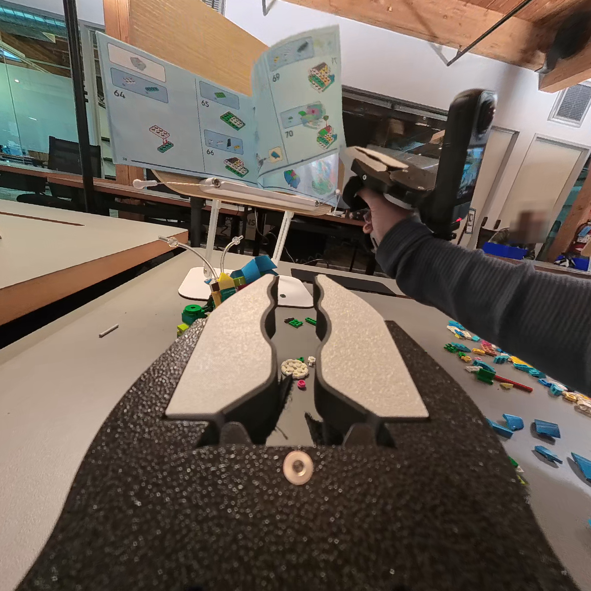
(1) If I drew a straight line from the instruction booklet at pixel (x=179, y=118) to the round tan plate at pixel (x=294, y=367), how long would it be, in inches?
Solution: 12.9
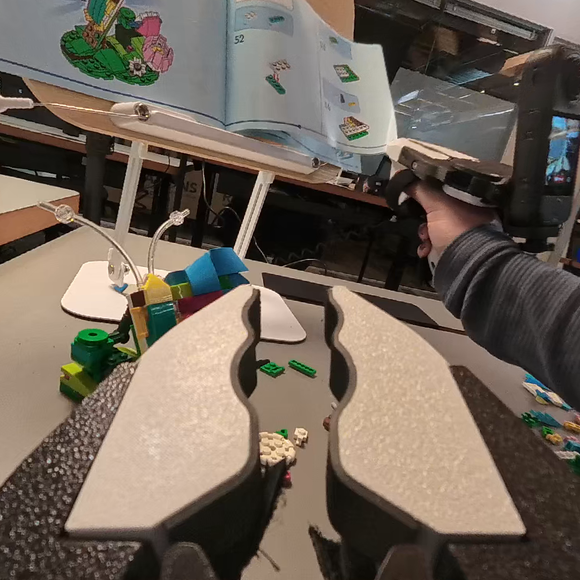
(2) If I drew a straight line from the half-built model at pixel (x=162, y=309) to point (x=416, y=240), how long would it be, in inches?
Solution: 82.0
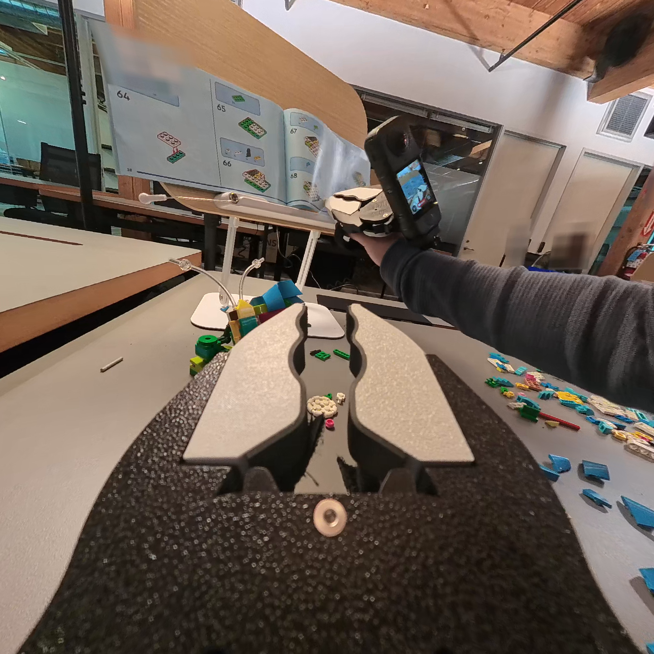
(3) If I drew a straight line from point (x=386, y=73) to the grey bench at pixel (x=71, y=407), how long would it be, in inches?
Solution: 170.4
